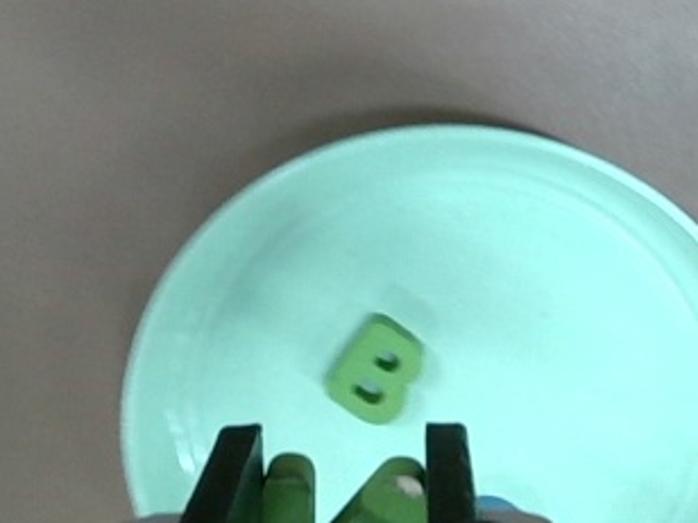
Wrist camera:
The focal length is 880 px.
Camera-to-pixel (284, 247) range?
The depth is 27.5 cm.

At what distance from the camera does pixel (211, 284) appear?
Somewhere near 27.4 cm.

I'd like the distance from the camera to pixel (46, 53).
27.3 cm.

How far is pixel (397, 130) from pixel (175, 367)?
About 10.2 cm, straight-line.

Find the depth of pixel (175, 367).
28.1 cm or so.

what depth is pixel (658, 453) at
I'd estimate 28.1 cm.

